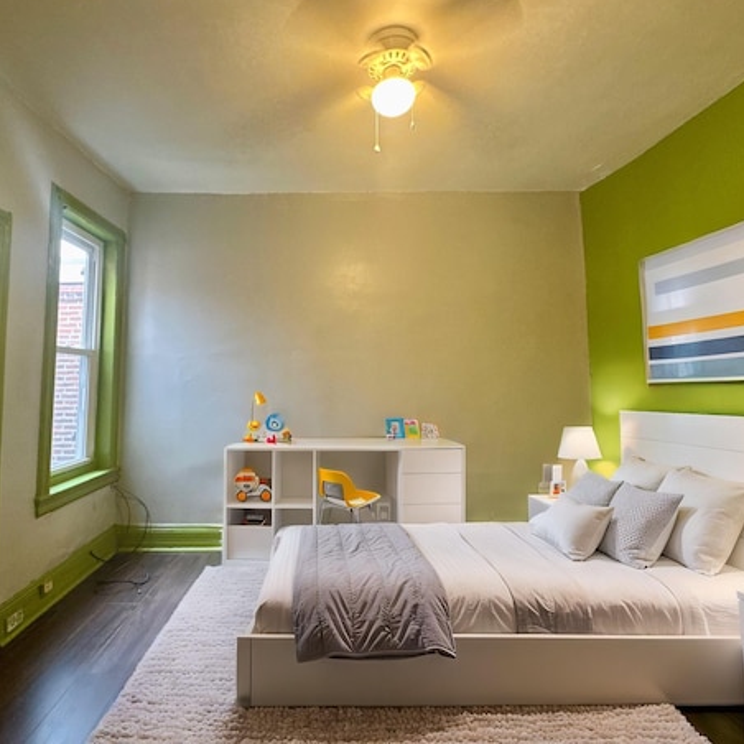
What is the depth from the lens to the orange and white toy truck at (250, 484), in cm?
351.1
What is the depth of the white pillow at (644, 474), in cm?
279.1
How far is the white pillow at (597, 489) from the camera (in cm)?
273.0
